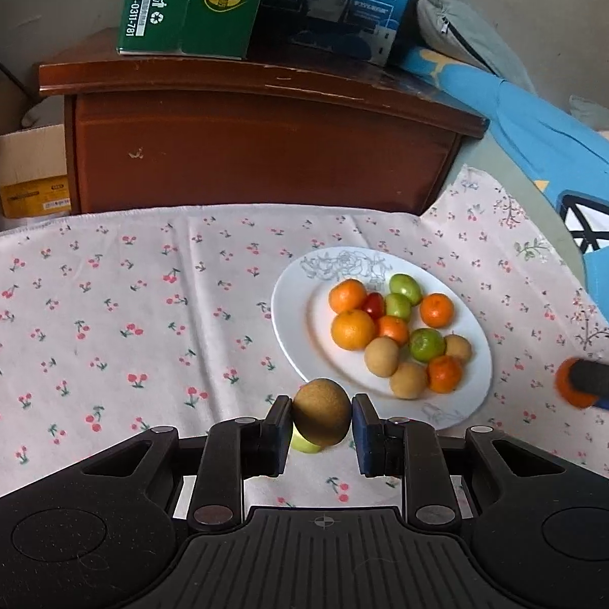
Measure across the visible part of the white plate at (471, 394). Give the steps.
Physical size ≈ 20.7 cm
Edges: (275, 283), (490, 383)
Size in the image = √((490 - 275)² + (383 - 283)²) = 237 px
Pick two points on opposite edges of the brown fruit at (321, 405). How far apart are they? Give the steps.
Physical size ≈ 2.6 cm
Edges: (321, 378), (321, 446)
Size in the image = 446 - 378 = 68 px
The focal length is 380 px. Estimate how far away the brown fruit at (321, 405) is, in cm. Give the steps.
Distance from the camera = focal length · physical size / size in the image = 380 · 2.6 / 68 = 14.5 cm
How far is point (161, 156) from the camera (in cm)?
32.2
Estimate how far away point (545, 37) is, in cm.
69.4
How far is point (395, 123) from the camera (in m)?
0.39
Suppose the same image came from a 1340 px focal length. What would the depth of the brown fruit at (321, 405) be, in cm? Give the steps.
Distance from the camera = focal length · physical size / size in the image = 1340 · 2.6 / 68 = 51.2 cm
